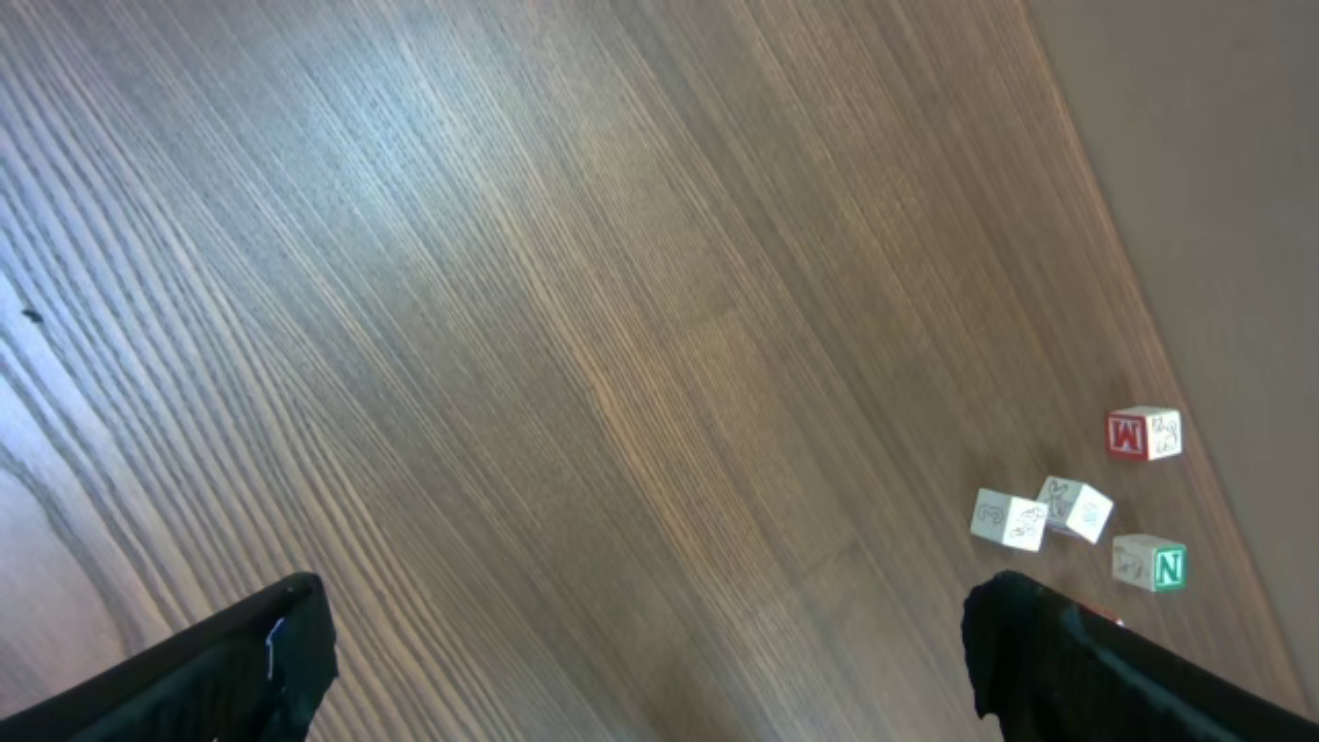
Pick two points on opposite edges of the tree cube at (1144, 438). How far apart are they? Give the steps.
Actual size ≈ 3.6 cm
Opposite edges: (1144, 407), (1144, 460)
Apparent size = 460 − 407 = 53 px
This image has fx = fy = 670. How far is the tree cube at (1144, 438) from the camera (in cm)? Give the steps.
Depth = focal length × actual size ÷ apparent size = 670 × 3.6 ÷ 53 = 45.5 cm
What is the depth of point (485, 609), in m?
0.345
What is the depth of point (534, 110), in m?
0.350
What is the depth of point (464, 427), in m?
0.341
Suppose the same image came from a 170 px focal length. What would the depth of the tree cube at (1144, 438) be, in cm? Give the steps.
Depth = focal length × actual size ÷ apparent size = 170 × 3.6 ÷ 53 = 11.5 cm
